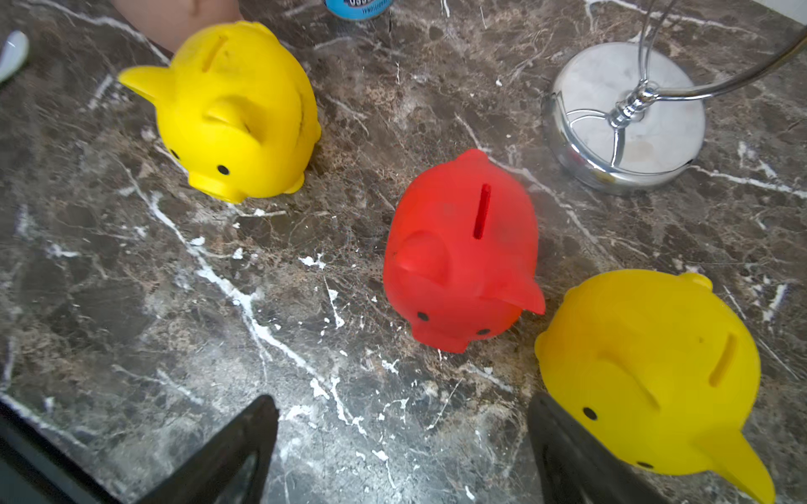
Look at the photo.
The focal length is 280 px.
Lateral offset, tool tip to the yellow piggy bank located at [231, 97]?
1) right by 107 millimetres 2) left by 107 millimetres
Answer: 2
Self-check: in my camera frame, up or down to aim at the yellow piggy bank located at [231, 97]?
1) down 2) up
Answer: 2
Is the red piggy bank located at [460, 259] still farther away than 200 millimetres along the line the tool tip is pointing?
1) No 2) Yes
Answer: 1
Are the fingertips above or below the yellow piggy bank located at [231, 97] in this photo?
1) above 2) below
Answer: 2
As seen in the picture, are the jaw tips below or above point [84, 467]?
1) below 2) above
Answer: 2
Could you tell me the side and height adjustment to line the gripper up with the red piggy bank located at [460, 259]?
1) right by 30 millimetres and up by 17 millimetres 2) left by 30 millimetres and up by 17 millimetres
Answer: 1
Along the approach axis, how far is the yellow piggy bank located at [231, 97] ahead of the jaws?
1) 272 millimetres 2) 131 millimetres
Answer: 2
